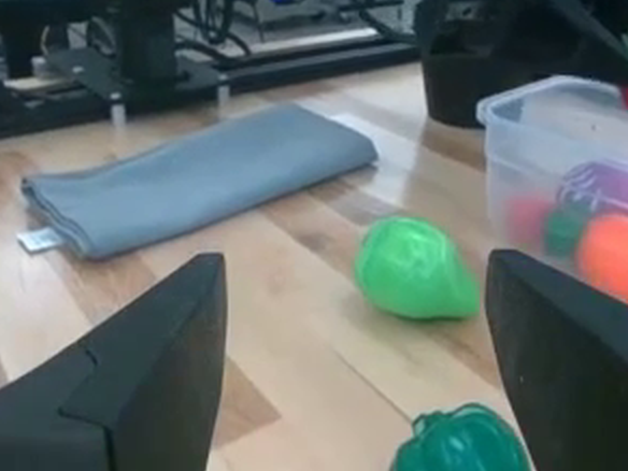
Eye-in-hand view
Question: How broad is the bright green toy fruit @ (416, 282)?
Answer: 5.5 cm

